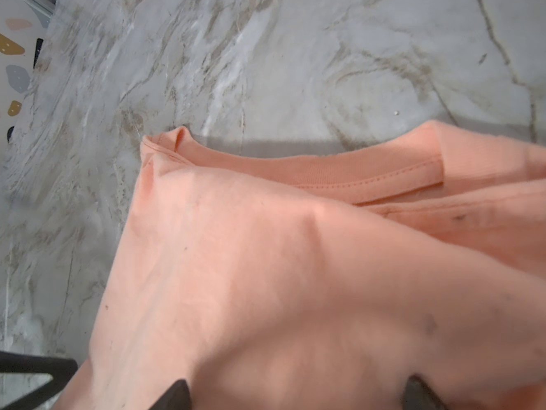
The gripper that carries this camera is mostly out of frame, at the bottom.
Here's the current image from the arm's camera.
vertical error from the gripper axis to the peach t-shirt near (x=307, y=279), wrist view - 32mm up
remaining stroke from the jaw tips to the peach t-shirt - 16mm
TCP lateral offset to the peach t-shirt - 5mm right
